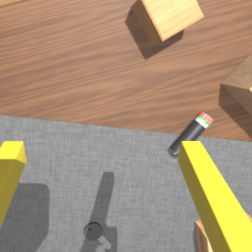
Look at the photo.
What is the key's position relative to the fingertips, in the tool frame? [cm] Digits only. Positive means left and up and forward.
0.7, -18.3, 7.7

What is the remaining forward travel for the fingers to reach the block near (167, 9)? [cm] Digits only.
11.9

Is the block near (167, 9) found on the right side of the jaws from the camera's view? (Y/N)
Y

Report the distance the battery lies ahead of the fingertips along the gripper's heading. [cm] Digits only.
11.1

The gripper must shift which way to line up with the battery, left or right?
right

